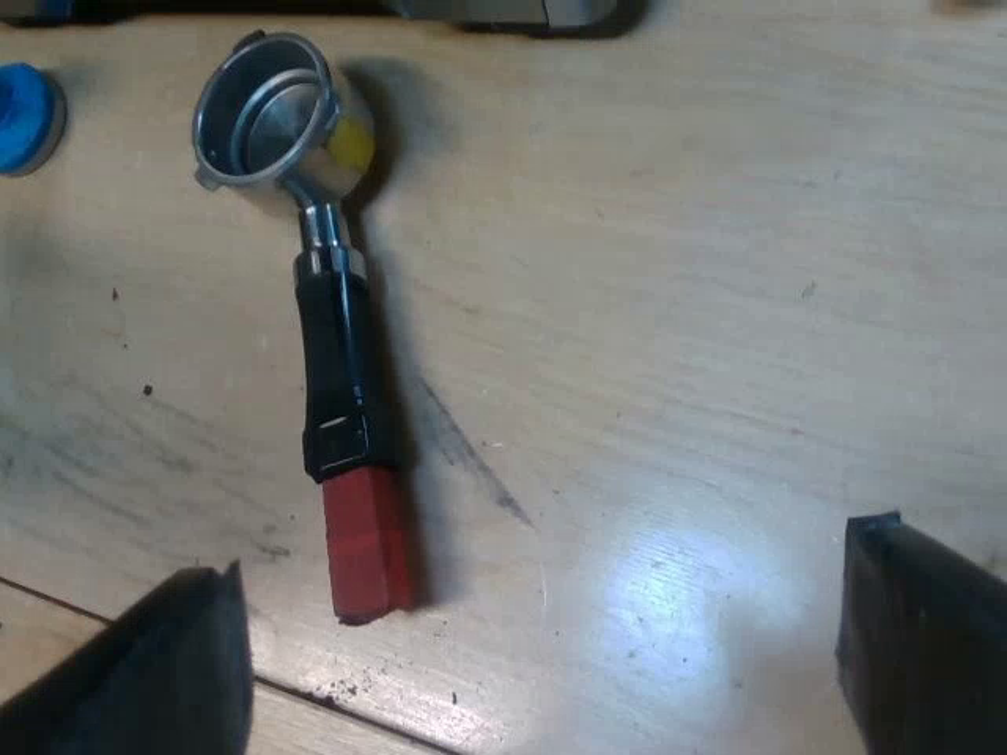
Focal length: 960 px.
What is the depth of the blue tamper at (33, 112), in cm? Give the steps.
Real size: about 4.6 cm
Edge pixels: (33, 66), (33, 170)
Size in pixels = 170 - 66 = 104 px
Depth = focal length * real size / size in pixels = 960 * 4.6 / 104 = 42.5 cm
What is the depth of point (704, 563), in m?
0.29
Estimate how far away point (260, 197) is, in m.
0.35
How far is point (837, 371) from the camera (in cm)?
29.2
